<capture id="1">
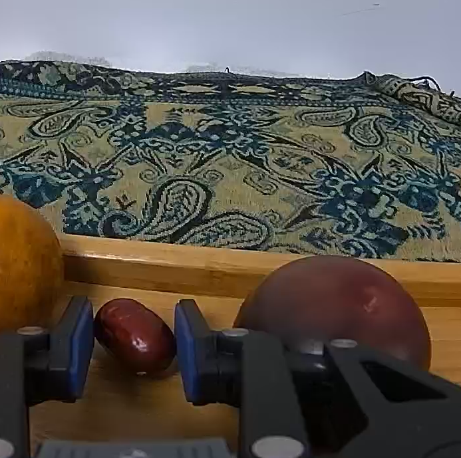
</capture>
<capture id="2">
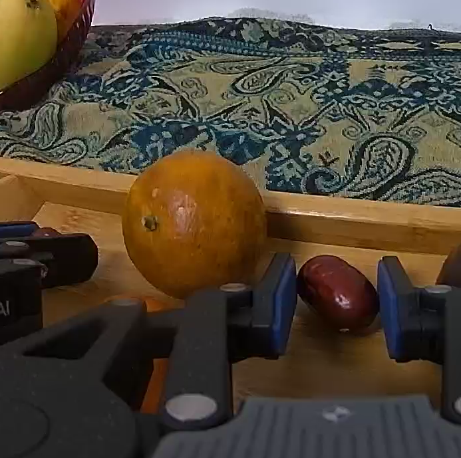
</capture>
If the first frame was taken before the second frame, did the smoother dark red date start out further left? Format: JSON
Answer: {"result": "yes"}
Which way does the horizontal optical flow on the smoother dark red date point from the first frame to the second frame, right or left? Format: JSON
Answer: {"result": "right"}
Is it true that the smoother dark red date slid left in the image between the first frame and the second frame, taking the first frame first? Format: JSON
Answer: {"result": "no"}
